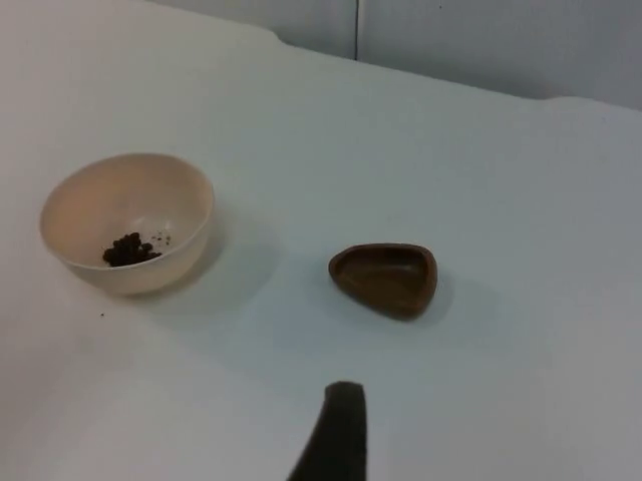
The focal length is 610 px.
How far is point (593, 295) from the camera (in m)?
0.54
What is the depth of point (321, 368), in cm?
48.9
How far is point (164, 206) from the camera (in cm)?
59.3
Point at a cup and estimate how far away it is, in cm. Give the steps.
Pixel: (386, 277)
Opposite edges: (333, 282), (436, 282)
Span in the image = 436 - 333 = 103 px
Real span: about 8.8 cm
Depth = focal length * real span / span in the image = 610 * 8.8 / 103 = 52.1 cm
